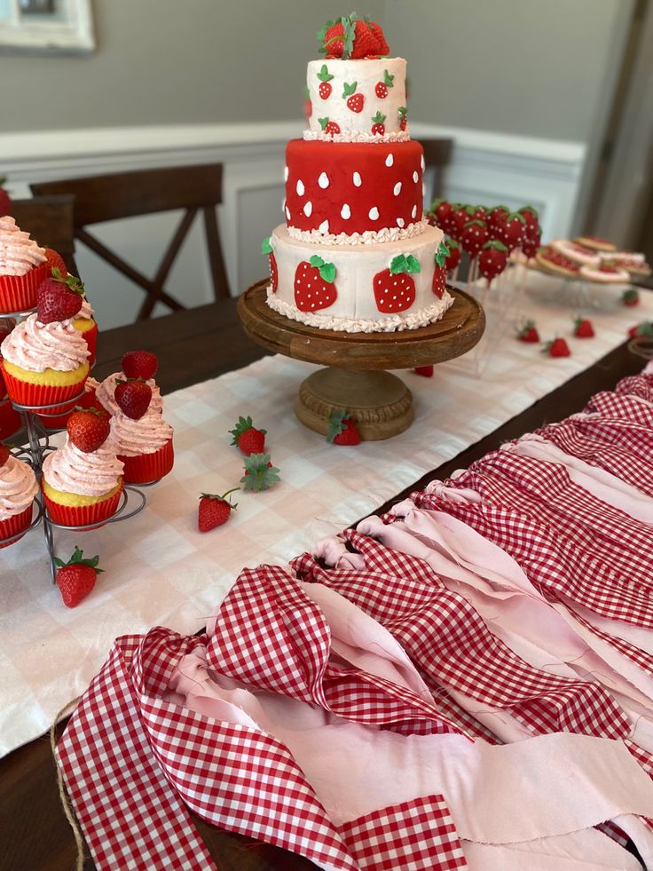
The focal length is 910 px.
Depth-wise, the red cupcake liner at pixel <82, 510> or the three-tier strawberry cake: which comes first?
red cupcake liner
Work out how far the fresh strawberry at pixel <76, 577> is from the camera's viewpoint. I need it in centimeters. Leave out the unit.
74.3
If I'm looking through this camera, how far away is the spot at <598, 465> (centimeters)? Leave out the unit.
93.9
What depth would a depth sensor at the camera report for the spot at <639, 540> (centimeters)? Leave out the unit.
81.6
